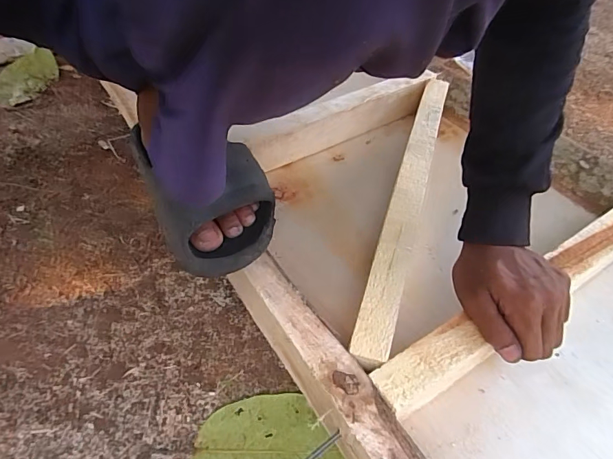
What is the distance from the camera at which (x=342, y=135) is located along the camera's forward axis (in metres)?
0.642

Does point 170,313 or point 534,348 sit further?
point 170,313

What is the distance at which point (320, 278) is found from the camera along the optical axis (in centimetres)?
47.8

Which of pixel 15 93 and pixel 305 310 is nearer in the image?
pixel 305 310

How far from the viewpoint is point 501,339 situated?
0.354 metres

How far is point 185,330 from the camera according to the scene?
1.516 feet

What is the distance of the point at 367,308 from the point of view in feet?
1.252

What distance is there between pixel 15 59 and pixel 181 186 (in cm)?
78.2

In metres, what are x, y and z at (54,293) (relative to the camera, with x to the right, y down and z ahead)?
(-0.291, 0.073, 0.481)

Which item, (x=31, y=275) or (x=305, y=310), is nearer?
(x=305, y=310)

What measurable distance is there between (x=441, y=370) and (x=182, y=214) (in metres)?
0.267

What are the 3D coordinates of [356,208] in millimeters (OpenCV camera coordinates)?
(66, -28, 559)

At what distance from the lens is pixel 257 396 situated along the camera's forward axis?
0.412m

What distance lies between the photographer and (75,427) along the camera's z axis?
1.273 ft

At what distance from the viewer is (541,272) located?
0.369m

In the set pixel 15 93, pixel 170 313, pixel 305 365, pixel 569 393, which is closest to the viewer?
pixel 305 365

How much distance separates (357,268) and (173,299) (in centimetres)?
21.8

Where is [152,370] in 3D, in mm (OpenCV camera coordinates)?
(-159, 145, 429)

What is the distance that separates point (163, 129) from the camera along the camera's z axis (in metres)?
0.272

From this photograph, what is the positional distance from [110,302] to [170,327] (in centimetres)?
8.0

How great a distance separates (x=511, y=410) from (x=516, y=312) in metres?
0.104

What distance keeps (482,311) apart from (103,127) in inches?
25.79

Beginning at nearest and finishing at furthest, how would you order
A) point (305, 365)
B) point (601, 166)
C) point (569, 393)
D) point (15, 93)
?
point (305, 365)
point (569, 393)
point (601, 166)
point (15, 93)
